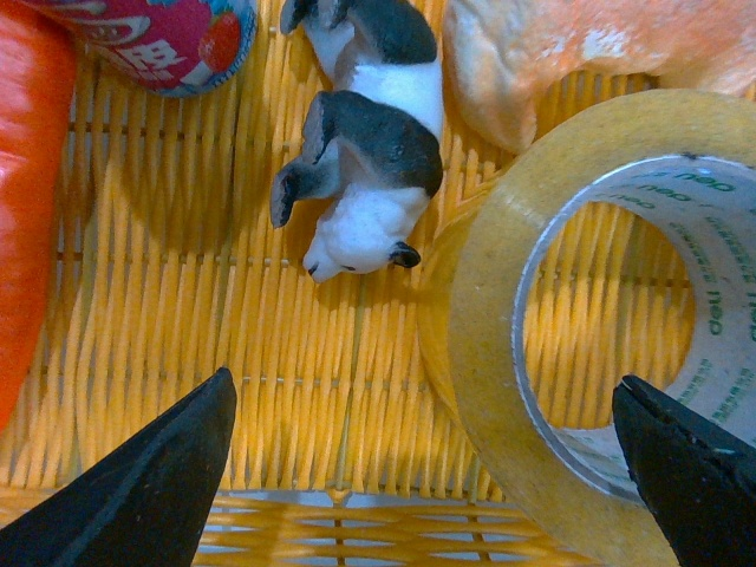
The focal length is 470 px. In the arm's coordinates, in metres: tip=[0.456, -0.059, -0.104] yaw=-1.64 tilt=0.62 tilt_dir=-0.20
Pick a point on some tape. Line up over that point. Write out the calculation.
Tape: pixel (495, 356)
Spot straight below the gripper: (386, 370)
Gap right in the image ≈ 0.017 m
Gap up in the image ≈ 0.007 m
Image right, in the arm's axes = (cos(yaw), sin(yaw)) = (cos(-1.64), sin(-1.64)) = (-0.069, -0.998)
Image up, in the arm's axes = (-sin(yaw), cos(yaw)) = (0.998, -0.069)
Move = gap right × image right + gap up × image up = 0.017 × (-0.069, -0.998) + 0.007 × (0.998, -0.069) = (0.006, -0.017) m
Target = tip + move = (0.456, -0.059) + (0.006, -0.017) = (0.462, -0.076) m
Length of the move = √(0.006² + (-0.017)²) = 0.018 m
Lined up before moving (within 0.02 m)? 0.018 < 0.02, so yes
